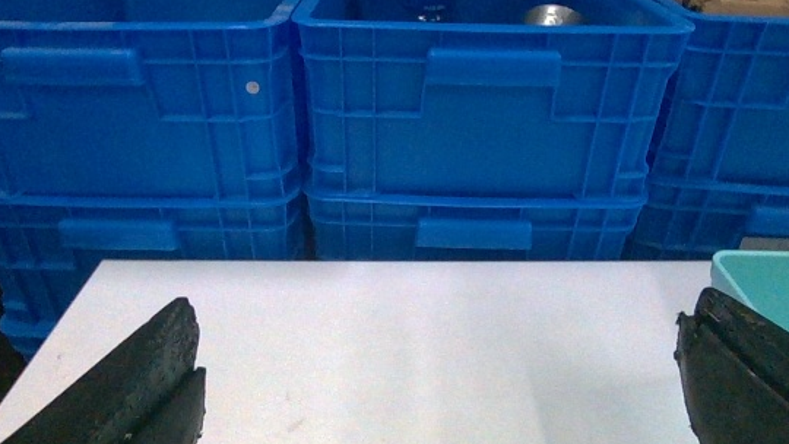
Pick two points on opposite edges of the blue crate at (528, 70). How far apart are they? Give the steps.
True span ≈ 29.5 cm
Edges: (305, 69), (670, 72)
Span in the image = √((670 − 305)² + (72 − 69)²) = 365 px
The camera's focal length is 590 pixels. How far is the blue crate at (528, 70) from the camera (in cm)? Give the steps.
Depth = focal length × true span / span in the image = 590 × 29.5 / 365 = 47.7 cm
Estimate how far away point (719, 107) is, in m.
0.524
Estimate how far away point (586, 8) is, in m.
0.685
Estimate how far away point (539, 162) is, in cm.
51.6
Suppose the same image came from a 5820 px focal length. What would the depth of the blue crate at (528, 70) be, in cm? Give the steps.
Depth = focal length × true span / span in the image = 5820 × 29.5 / 365 = 470.4 cm
